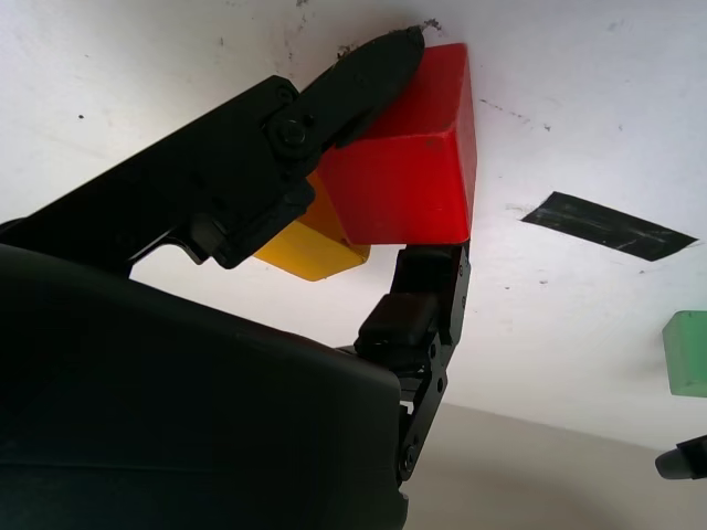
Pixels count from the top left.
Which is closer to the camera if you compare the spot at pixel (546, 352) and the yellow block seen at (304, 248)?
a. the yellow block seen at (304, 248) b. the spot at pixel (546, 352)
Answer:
a. the yellow block seen at (304, 248)
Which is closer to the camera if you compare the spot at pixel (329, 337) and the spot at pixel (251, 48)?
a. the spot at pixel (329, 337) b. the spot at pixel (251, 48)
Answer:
b. the spot at pixel (251, 48)
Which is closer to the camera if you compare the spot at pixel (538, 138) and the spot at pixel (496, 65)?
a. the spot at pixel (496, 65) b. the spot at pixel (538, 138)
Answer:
a. the spot at pixel (496, 65)
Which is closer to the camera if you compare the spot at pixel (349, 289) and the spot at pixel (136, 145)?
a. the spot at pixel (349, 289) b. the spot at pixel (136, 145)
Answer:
b. the spot at pixel (136, 145)
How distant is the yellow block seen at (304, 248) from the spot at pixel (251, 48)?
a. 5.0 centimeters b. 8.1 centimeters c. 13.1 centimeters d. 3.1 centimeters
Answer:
b. 8.1 centimeters
